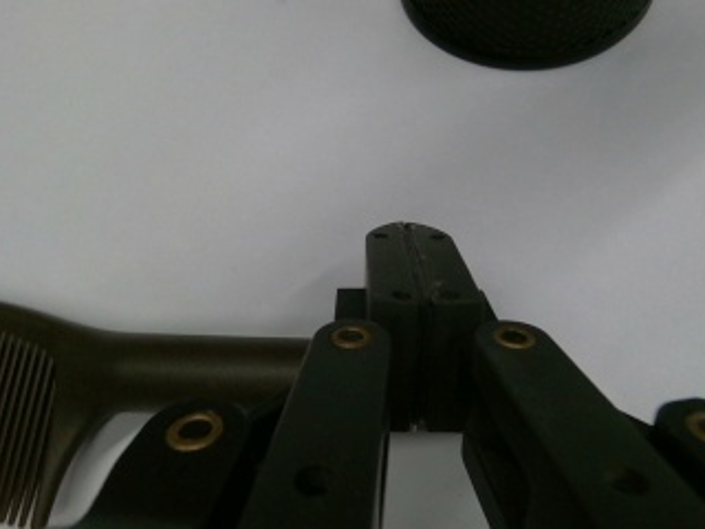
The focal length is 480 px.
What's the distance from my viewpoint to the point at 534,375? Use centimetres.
6.4 centimeters
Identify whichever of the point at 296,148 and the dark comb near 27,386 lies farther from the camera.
the point at 296,148
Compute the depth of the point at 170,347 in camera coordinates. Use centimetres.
10.5 centimeters
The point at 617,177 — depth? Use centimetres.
12.8 centimeters
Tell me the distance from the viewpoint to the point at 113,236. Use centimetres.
14.2 centimeters
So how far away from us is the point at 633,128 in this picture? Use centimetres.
13.3 centimeters
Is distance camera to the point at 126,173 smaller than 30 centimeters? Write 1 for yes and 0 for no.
1
